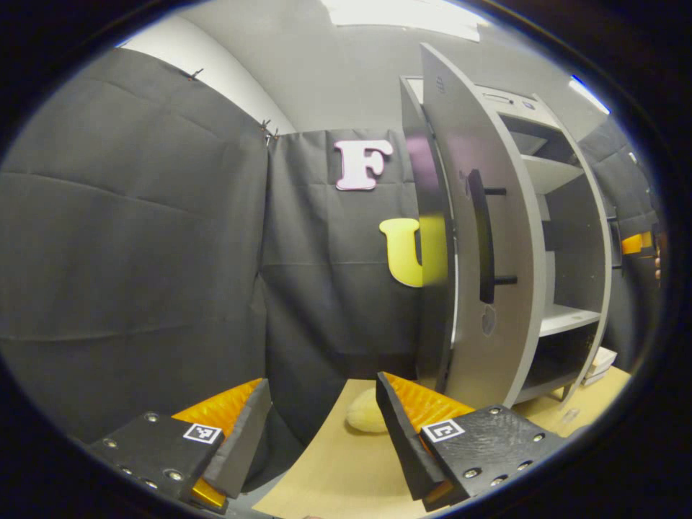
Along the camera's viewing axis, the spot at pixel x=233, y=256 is 29.4 inches out.
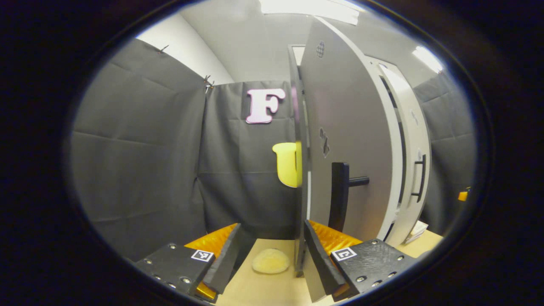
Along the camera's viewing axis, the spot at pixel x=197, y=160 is 31.4 inches out.
